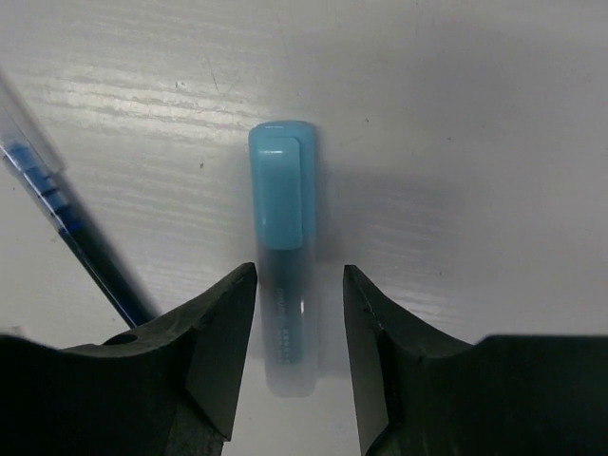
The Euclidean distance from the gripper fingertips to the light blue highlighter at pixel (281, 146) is 5.0 centimeters.
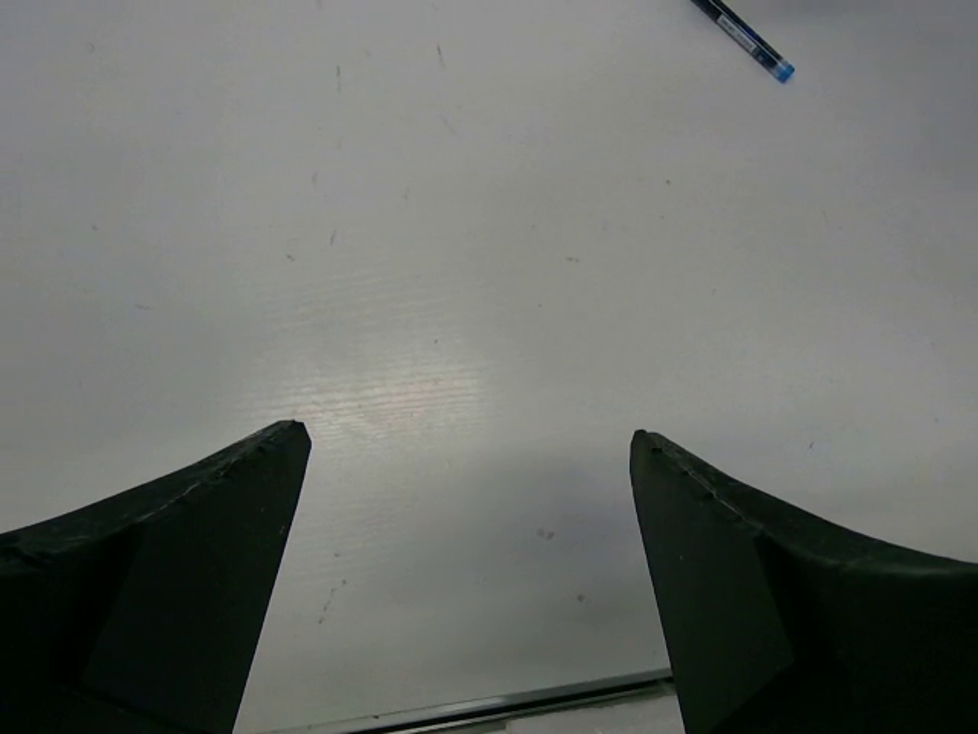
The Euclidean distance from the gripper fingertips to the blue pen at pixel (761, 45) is 35.6 centimeters.
